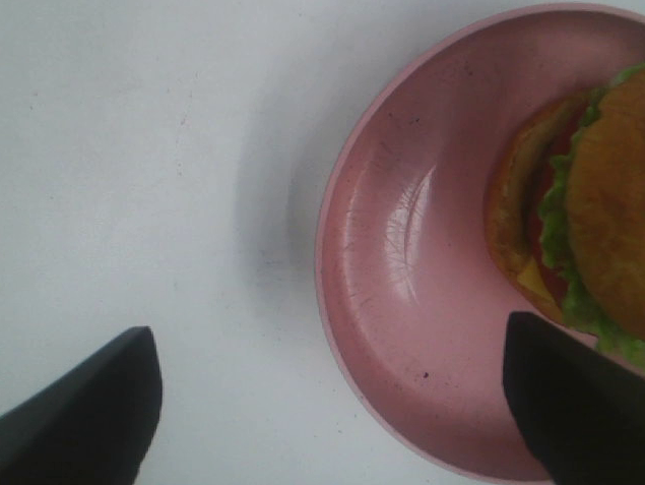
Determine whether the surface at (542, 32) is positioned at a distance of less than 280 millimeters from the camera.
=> yes
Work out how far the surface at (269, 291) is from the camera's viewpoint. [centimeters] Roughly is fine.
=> about 23 centimeters
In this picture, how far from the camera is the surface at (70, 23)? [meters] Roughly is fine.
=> about 0.20 meters
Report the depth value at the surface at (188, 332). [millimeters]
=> about 231 millimeters
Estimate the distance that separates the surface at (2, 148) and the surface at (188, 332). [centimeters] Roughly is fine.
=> about 11 centimeters
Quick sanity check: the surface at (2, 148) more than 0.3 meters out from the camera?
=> no
